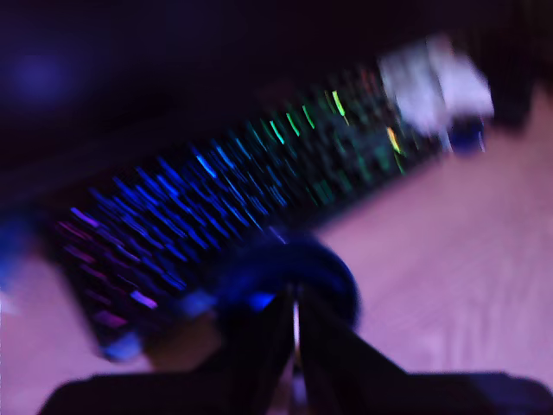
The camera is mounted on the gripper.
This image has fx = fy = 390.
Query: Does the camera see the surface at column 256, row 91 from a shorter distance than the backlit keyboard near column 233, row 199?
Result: yes
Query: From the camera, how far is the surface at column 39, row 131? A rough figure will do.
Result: 20 cm
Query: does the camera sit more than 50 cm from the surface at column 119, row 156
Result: no
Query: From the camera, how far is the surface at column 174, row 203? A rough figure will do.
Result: 32 cm
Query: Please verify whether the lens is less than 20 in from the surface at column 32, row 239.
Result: yes
